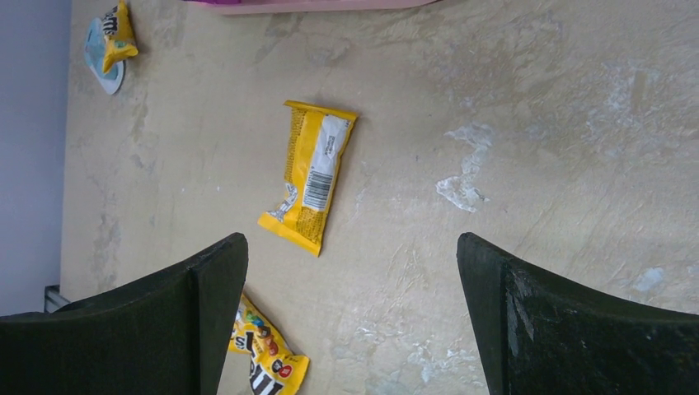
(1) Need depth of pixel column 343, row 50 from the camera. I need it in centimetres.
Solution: Its depth is about 30.0 centimetres.
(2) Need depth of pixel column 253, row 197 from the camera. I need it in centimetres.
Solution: Its depth is about 36.2 centimetres.
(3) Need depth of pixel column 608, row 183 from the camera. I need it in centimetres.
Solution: Its depth is about 19.6 centimetres.
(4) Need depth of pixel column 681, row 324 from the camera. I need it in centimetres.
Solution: Its depth is about 4.7 centimetres.
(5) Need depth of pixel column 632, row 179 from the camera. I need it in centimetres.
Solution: Its depth is about 19.1 centimetres.
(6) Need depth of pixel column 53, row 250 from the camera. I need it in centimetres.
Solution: Its depth is about 68.2 centimetres.
